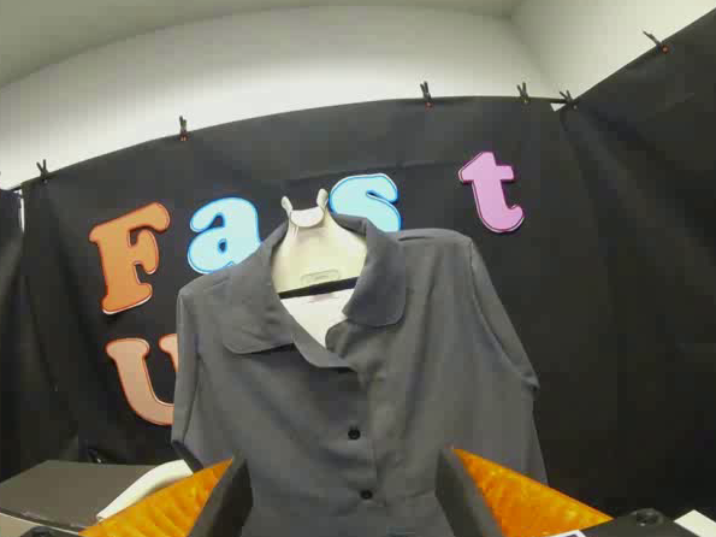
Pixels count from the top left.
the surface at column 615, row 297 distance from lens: 1.25 m
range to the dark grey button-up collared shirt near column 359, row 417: 0.42 m
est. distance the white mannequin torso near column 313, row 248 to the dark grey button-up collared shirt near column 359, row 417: 0.25 m
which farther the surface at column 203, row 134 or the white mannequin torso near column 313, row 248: the surface at column 203, row 134
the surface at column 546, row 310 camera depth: 1.24 m
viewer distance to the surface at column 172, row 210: 1.14 m
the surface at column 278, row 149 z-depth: 1.25 m
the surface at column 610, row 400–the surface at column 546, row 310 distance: 0.52 m
